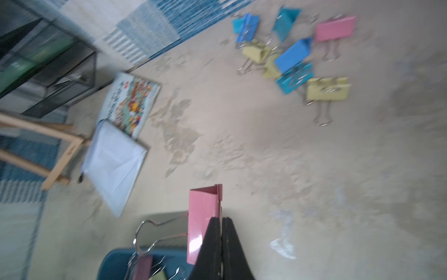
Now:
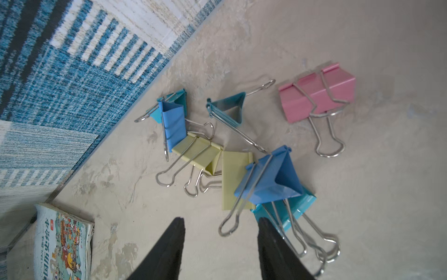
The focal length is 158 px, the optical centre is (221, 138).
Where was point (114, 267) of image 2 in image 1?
[169, 112]
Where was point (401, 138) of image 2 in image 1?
[366, 55]
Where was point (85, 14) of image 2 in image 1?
out of view
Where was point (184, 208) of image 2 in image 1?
[233, 81]
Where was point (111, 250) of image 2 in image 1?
[169, 103]
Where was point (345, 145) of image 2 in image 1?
[339, 56]
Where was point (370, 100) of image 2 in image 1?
[359, 37]
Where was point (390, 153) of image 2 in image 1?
[358, 61]
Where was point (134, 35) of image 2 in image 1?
out of view
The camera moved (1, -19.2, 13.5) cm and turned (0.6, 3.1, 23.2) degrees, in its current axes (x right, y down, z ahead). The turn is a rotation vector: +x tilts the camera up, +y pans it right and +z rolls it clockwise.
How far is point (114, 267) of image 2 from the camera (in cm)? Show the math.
Same point in image 1: (169, 112)
Lens distortion: small, but non-square pixels can throw off triangulation
Depth by eye ≈ 25.7 cm
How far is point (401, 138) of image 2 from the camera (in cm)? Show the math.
Same point in image 1: (366, 55)
Lens distortion: small, but non-square pixels can throw off triangulation
Depth by eye ≈ 11.9 cm
